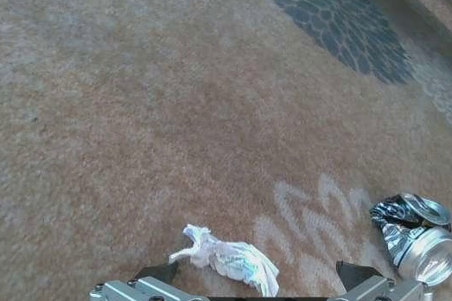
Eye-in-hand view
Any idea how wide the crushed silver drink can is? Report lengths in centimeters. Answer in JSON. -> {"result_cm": 6.7}
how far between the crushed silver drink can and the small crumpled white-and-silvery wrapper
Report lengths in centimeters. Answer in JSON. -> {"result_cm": 18.1}
